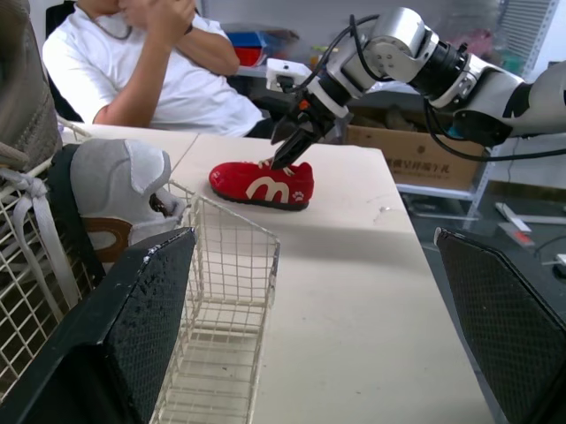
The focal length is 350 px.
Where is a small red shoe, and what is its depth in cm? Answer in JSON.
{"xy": [246, 183], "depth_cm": 47.5}
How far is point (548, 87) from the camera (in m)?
0.31
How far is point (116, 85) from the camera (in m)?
0.87
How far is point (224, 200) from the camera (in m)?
0.49
